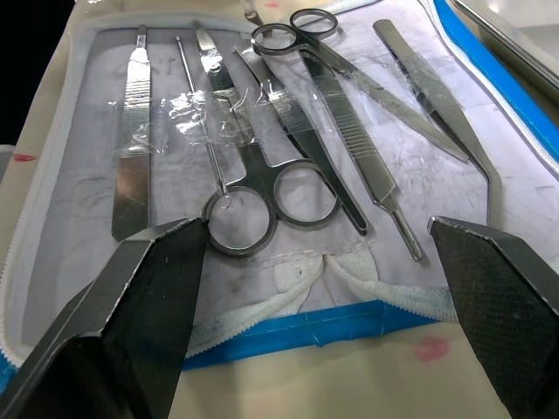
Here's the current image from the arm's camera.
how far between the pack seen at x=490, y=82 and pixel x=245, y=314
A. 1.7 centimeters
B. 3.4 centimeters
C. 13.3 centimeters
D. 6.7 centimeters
C
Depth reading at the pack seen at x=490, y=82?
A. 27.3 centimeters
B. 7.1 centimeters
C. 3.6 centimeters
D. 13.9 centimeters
D
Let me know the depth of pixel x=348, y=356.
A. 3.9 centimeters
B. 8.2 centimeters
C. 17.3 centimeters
B
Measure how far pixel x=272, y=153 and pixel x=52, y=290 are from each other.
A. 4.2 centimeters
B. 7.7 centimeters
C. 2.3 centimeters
B
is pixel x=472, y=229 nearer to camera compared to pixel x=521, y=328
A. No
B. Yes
A
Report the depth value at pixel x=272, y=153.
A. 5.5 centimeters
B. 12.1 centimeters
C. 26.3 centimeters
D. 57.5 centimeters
B
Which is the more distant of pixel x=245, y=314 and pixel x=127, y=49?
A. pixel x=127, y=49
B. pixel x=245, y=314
A
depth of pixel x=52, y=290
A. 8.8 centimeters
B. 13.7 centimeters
A
